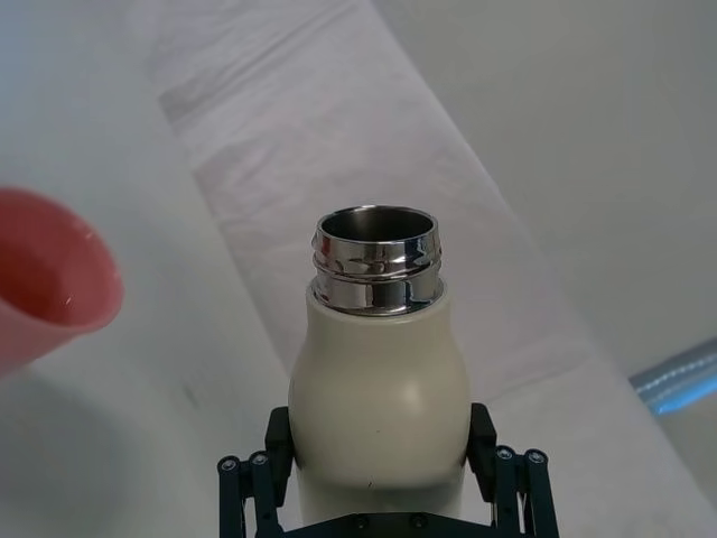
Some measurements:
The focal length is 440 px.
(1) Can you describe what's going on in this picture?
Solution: A black gripper is holding an open cream-coloured bottle with a shiny neck above a pale surface. A pinkish-red cup is partly visible on the left, and a strip of whitish sheet runs diagonally across the background. Something grey and bright blue pokes in at the right edge.
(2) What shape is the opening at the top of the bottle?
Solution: It is round, appearing as an oval from this angle.
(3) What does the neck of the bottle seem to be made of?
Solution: It looks like shiny, polished metal.
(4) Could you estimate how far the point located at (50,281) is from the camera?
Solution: 20 cm
